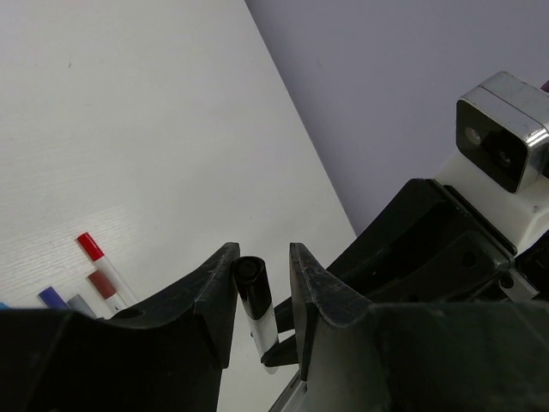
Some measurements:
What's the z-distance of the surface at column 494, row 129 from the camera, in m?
Looking through the camera, the surface at column 494, row 129 is about 0.144 meters away.
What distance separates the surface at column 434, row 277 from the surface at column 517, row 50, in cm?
Straight-line distance, the surface at column 434, row 277 to the surface at column 517, row 50: 58.7 centimeters.
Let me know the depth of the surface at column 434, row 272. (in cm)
The camera sees the surface at column 434, row 272 at a depth of 16.0 centimeters.
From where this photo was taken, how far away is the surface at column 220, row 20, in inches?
Along the camera's viewing axis, the surface at column 220, row 20 is 25.3 inches out.
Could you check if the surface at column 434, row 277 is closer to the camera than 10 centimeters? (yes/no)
no
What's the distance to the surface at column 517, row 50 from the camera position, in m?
In camera coordinates, the surface at column 517, row 50 has a depth of 0.550 meters.
